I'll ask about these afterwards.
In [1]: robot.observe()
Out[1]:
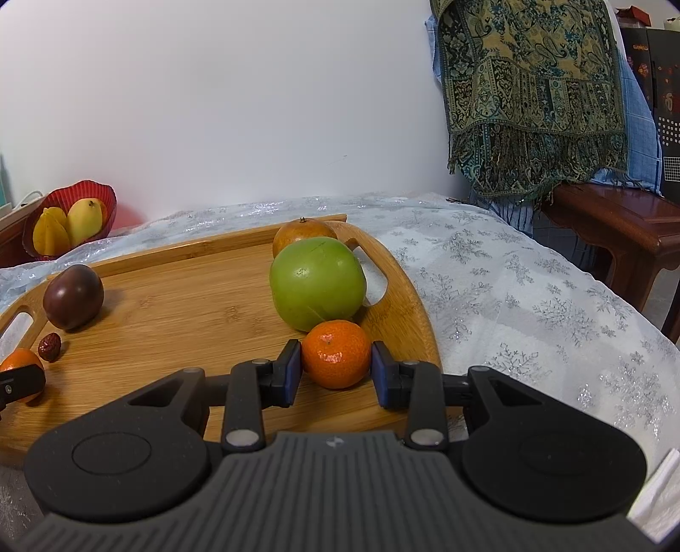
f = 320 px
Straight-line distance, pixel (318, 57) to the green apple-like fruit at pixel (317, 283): 553 mm.
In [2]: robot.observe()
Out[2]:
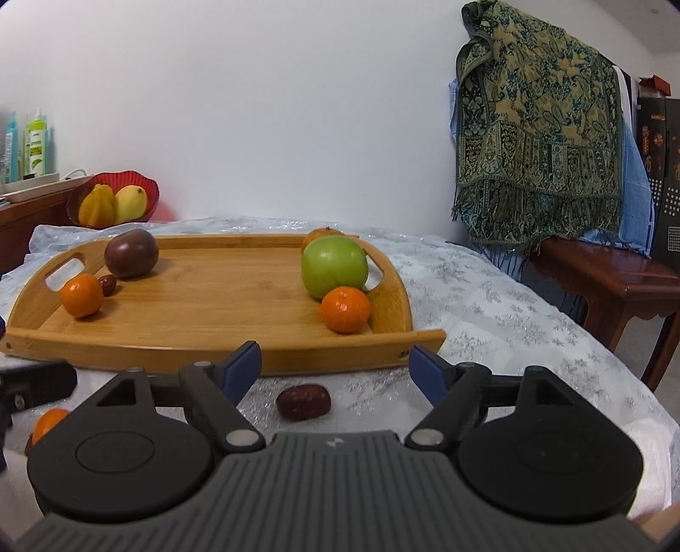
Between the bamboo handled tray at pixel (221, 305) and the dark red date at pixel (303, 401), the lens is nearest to the dark red date.
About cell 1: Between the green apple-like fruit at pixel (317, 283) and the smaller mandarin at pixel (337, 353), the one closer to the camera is the smaller mandarin.
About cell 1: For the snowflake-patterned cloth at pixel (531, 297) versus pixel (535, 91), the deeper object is pixel (535, 91).
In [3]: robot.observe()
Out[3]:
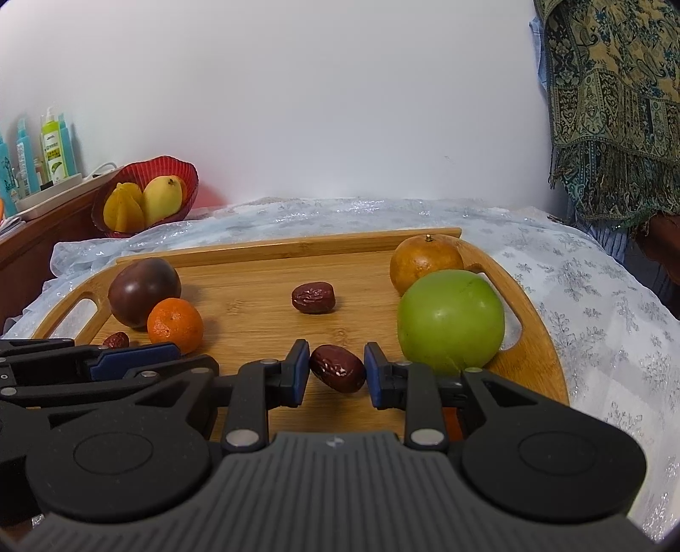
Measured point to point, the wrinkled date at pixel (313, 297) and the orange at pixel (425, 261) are 81 mm apart.
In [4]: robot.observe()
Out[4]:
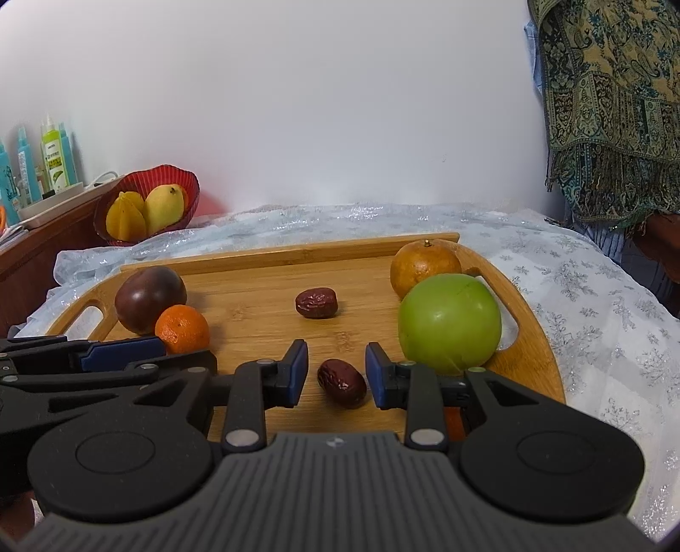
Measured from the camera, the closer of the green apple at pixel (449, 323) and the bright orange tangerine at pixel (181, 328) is the green apple.
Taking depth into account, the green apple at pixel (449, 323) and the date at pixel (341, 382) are 63 mm apart.
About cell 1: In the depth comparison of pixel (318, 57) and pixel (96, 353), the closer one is pixel (96, 353).
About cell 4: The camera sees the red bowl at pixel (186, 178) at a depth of 548 mm.
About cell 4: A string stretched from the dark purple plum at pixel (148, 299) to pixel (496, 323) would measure 237 mm.
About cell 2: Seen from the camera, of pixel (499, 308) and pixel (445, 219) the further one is pixel (445, 219).
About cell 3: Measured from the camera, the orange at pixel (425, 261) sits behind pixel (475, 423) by 139 mm.
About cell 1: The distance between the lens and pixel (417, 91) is 581 mm.
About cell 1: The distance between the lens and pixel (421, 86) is 577 mm.
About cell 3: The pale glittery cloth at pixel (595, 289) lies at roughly 239 mm from the camera.
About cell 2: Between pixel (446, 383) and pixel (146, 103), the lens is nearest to pixel (446, 383).
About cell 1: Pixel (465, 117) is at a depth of 542 mm.
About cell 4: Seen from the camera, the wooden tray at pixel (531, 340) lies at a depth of 152 mm.
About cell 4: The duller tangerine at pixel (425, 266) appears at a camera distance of 215 mm.
